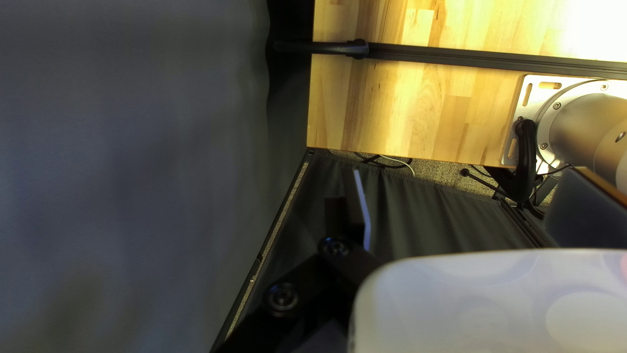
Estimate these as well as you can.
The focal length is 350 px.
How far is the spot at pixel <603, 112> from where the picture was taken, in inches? 14.9
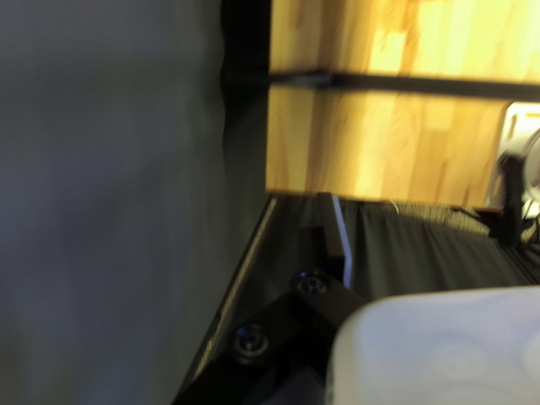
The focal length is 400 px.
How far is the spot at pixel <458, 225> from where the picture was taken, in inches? 46.7
